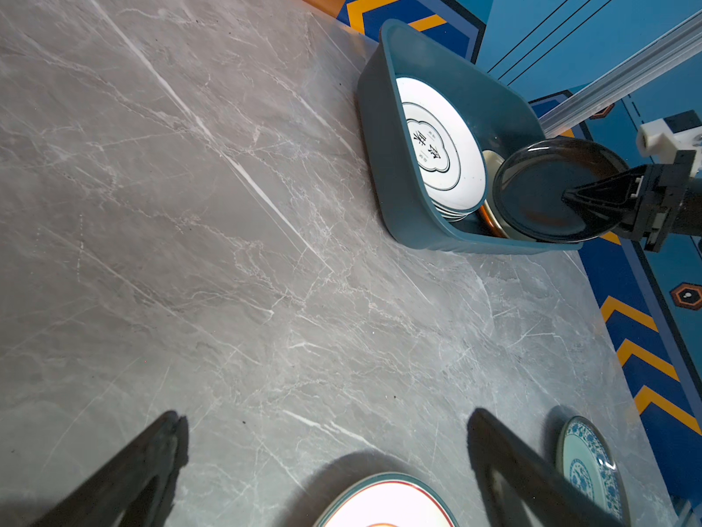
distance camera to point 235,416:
0.191m
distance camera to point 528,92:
0.659m
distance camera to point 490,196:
0.421m
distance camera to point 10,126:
0.161m
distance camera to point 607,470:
0.425m
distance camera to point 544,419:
0.397m
